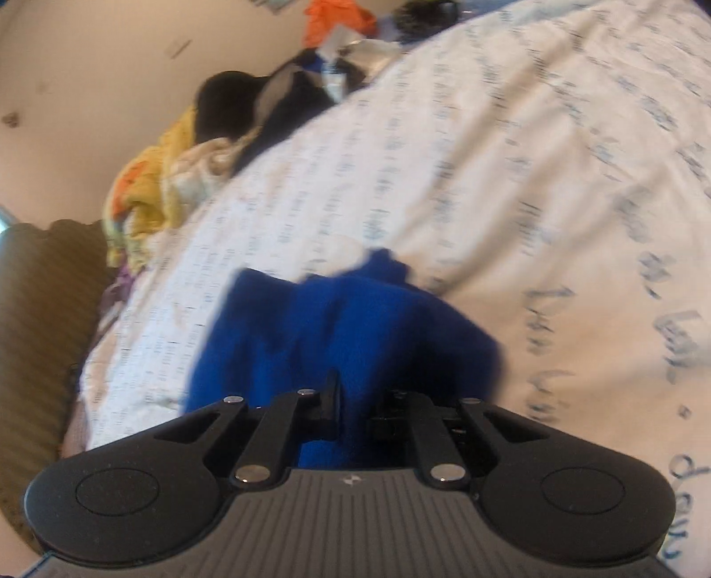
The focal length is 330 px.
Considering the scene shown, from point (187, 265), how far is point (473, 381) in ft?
1.93

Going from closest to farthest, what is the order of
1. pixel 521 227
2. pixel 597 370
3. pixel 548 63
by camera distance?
pixel 597 370
pixel 521 227
pixel 548 63

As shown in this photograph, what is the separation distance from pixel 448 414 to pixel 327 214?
276mm

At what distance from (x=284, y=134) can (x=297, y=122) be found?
41 millimetres

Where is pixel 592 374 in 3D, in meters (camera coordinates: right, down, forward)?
(0.103, 0.033, 0.115)

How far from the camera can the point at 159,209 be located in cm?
89.1

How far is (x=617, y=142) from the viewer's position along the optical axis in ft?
0.50

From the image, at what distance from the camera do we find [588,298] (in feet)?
0.43

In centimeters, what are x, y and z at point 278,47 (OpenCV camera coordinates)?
(-47.7, -156.2, 160.0)

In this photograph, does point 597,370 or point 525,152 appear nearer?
point 597,370

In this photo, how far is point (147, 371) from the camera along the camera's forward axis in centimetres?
44.2

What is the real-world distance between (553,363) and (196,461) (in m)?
0.14

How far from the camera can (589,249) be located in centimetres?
14.2

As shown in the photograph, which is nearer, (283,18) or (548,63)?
(548,63)

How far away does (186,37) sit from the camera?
1.38 m

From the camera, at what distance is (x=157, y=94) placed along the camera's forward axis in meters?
1.56

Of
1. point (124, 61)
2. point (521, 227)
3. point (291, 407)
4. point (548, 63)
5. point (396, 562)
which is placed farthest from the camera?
point (124, 61)

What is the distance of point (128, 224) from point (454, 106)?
3.302ft

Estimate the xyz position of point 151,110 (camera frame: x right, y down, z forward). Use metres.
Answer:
(-1.324, -1.223, 1.608)

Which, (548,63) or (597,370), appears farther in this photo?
(548,63)

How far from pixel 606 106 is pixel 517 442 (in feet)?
0.86

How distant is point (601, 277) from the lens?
0.431 feet

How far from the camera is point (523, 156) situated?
7.95 inches
